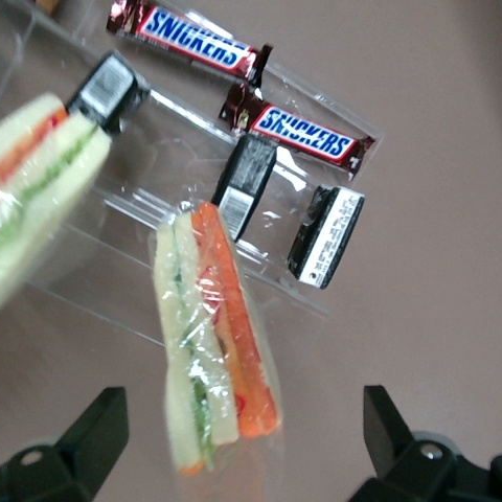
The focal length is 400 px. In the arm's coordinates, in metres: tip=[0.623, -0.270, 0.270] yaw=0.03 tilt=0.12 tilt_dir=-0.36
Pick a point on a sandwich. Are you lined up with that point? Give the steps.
Sandwich: at (212, 335)
Spot straight below the gripper: (243, 334)
Gap right in the picture ≈ -0.016 m
Gap up in the picture ≈ -0.001 m
Picture right, in the arm's axes = (cos(yaw), sin(yaw)) = (cos(0.03), sin(0.03)) = (1.000, 0.030)
Picture up, in the arm's axes = (-sin(yaw), cos(yaw)) = (-0.030, 1.000)
Move = gap right · picture right + gap up · picture up = -0.016 · (1.000, 0.030) + (-0.001) · (-0.030, 1.000) = (-0.016, -0.001) m
Target = tip + move = (0.623, -0.270) + (-0.016, -0.001) = (0.607, -0.271) m
Distance to move = √((-0.016)² + (-0.001)²) = 0.016 m
Lined up (within 0.02 m)? 0.016 < 0.02, so yes
